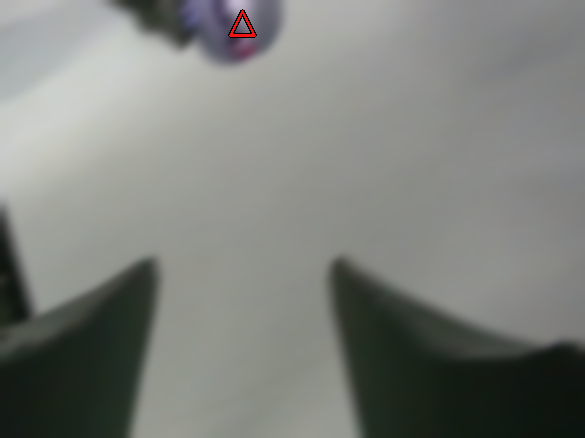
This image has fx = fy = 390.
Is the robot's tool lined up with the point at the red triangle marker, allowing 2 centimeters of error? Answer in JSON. {"value": false}
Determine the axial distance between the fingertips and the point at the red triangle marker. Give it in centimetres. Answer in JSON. {"value_cm": 10.0}
